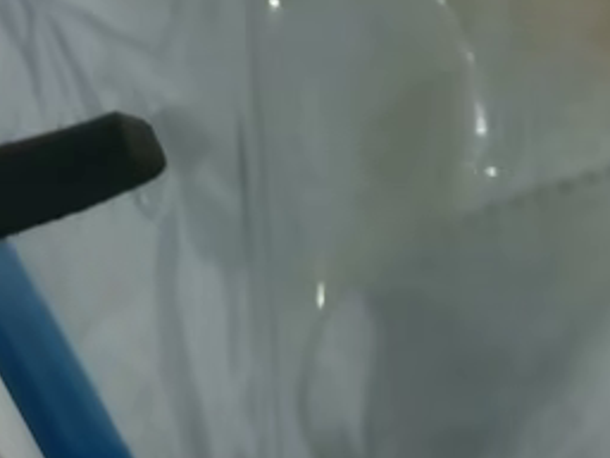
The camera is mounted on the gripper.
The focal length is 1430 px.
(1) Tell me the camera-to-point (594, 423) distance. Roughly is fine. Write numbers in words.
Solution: twenty-eight centimetres
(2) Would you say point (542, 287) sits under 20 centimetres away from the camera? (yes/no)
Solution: no
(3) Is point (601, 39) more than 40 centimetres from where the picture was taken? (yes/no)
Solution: no
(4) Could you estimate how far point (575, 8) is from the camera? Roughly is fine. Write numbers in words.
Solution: twenty-five centimetres
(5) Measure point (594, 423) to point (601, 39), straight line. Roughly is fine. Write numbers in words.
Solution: eight centimetres
